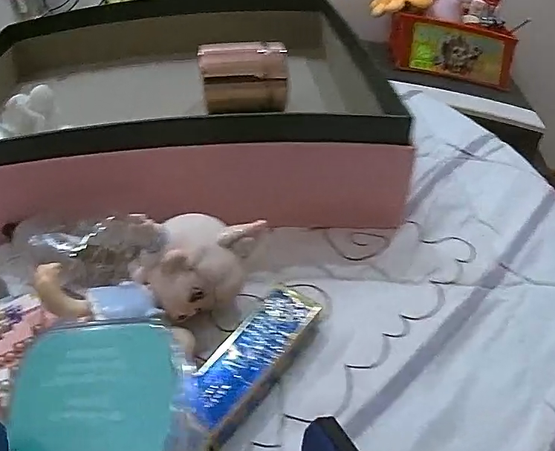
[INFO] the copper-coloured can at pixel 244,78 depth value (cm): 26.4
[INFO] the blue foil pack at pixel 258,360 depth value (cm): 15.1
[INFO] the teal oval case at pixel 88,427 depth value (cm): 9.7
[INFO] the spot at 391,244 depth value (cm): 21.0
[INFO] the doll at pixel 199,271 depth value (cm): 15.6
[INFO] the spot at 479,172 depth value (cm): 25.6
